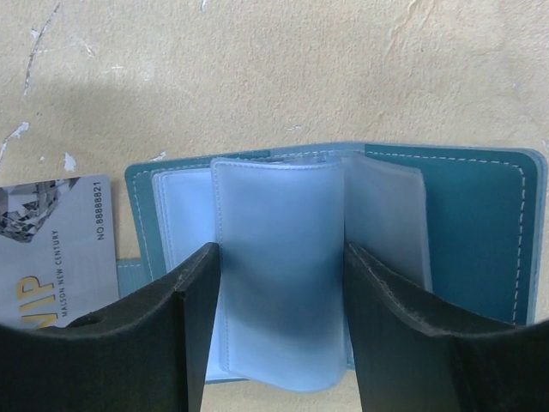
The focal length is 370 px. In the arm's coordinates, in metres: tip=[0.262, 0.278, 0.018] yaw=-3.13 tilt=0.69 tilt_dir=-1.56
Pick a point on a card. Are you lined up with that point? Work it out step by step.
Card: at (24, 235)
Spot straight below the gripper: (280, 250)
Gap right in the picture ≈ -0.086 m
Gap up in the picture ≈ 0.013 m
Picture right, in the arm's axes = (cos(yaw), sin(yaw)) = (cos(-3.13), sin(-3.13)) = (-1.000, -0.012)
Picture up, in the arm's axes = (-sin(yaw), cos(yaw)) = (0.012, -1.000)
Move = gap right * picture right + gap up * picture up = -0.086 * (-1.000, -0.012) + 0.013 * (0.012, -1.000) = (0.086, -0.012) m
Goal = tip + move = (0.262, 0.278) + (0.086, -0.012) = (0.348, 0.266) m
Distance to move = sqrt(0.086^2 + (-0.012)^2) = 0.087 m
Lined up (within 0.02 m)? 0.087 >= 0.02, so no
